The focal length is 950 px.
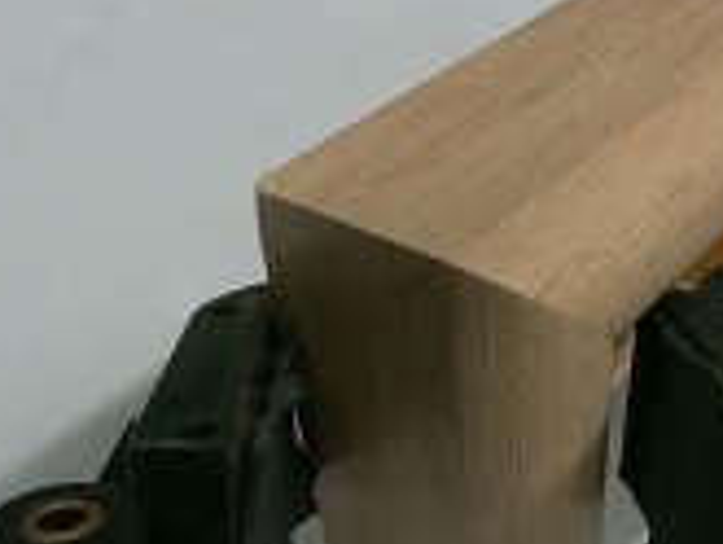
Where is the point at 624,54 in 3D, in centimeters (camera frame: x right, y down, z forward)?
(2.6, -2.1, 9.3)

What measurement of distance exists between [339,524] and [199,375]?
0.087ft

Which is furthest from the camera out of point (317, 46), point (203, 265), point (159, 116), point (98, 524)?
point (317, 46)

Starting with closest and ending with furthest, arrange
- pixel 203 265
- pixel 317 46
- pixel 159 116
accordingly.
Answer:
1. pixel 203 265
2. pixel 159 116
3. pixel 317 46

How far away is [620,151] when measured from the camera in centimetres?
8.2

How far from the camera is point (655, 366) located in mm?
87

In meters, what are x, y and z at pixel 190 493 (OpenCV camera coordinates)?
(-0.013, 0.017, 0.073)

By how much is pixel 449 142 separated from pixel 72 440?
0.415ft

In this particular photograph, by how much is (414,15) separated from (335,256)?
0.229 meters

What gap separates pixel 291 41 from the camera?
10.92 inches

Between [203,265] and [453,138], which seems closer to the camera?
[453,138]

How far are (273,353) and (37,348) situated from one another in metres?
0.120

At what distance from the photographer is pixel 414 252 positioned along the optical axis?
0.246ft

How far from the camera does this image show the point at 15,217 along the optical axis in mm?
219

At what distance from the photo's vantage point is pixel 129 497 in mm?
73

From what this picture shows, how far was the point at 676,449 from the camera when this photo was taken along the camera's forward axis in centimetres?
8.3

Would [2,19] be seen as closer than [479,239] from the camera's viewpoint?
No

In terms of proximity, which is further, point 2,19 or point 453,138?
point 2,19

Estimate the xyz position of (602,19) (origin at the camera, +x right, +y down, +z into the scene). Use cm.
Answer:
(2.5, -2.6, 10.0)

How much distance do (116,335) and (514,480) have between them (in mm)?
139

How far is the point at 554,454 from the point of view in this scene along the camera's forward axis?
8.0 cm

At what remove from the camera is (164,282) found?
0.214m

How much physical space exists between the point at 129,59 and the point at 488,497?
20.8cm
